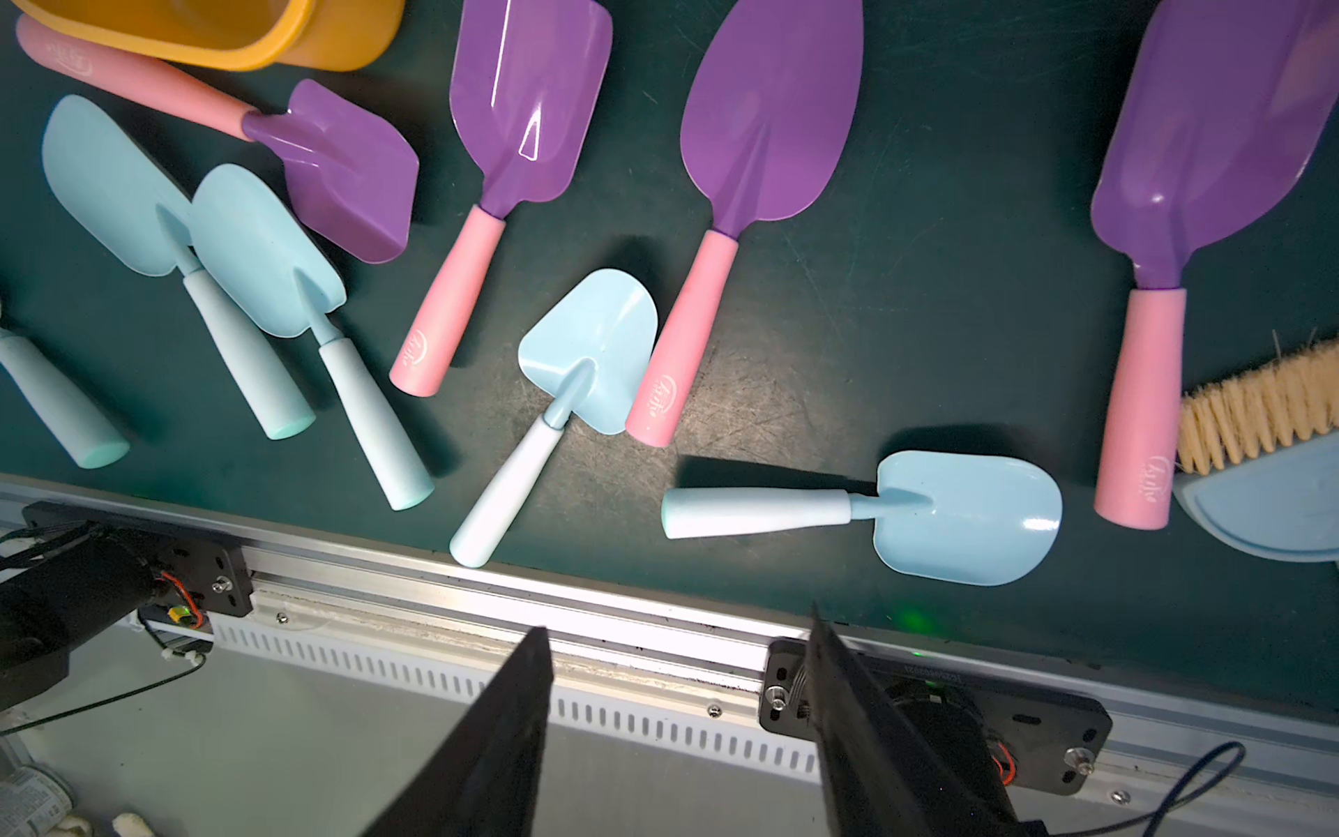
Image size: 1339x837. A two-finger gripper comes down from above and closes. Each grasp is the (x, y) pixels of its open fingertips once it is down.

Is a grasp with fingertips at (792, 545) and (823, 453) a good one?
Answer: Yes

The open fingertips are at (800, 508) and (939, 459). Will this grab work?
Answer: No

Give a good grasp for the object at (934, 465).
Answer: [[847, 545], [888, 417]]

